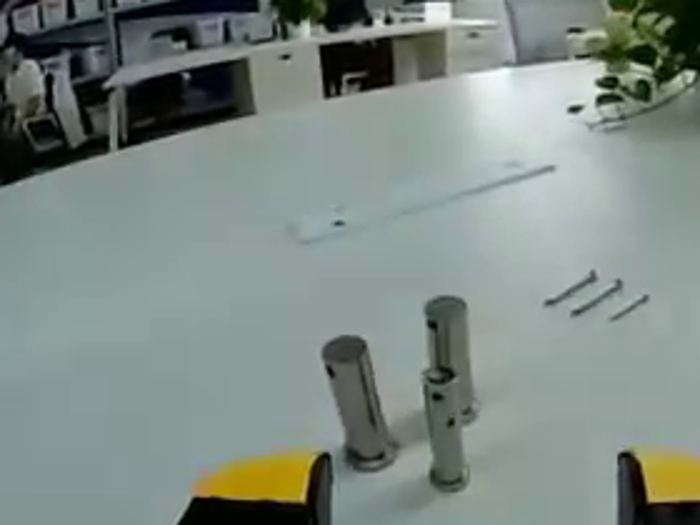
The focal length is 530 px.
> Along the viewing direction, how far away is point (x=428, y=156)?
0.63 m
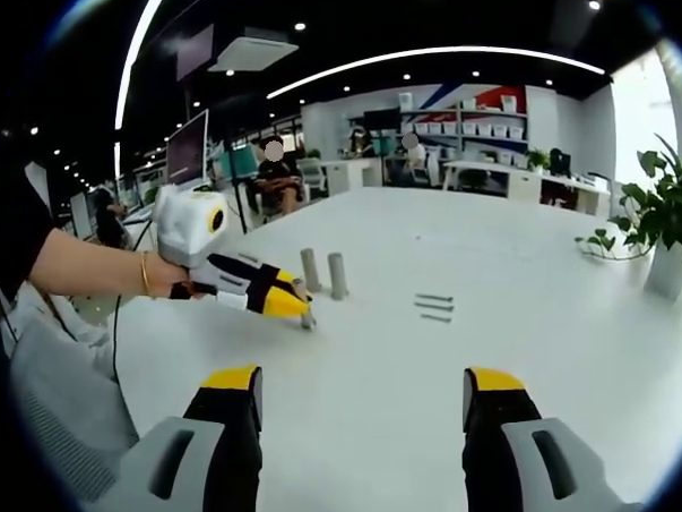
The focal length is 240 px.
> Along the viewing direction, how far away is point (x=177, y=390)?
0.19 m
